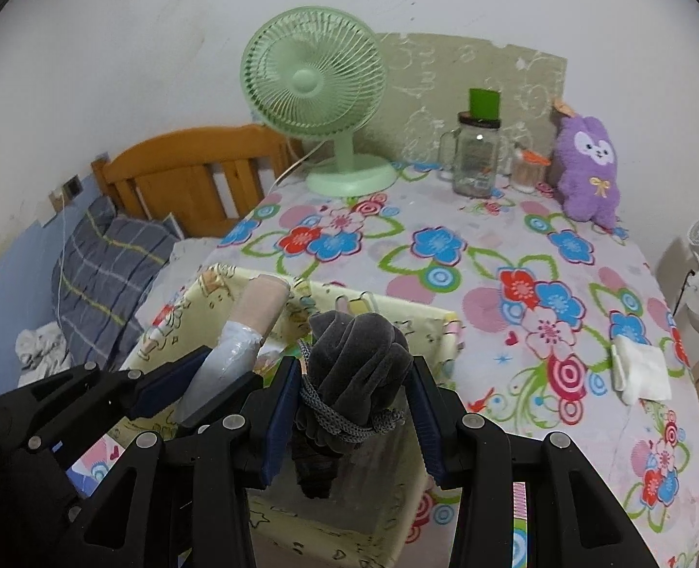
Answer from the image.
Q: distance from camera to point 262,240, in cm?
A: 42.9 cm, roughly.
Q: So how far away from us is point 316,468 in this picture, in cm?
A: That's 14.3 cm.
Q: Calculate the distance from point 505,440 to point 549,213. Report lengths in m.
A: approx 0.501 m
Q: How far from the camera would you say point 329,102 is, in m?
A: Close to 0.357 m.
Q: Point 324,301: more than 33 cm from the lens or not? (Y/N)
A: N
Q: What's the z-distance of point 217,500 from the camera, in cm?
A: It's about 4.8 cm away.
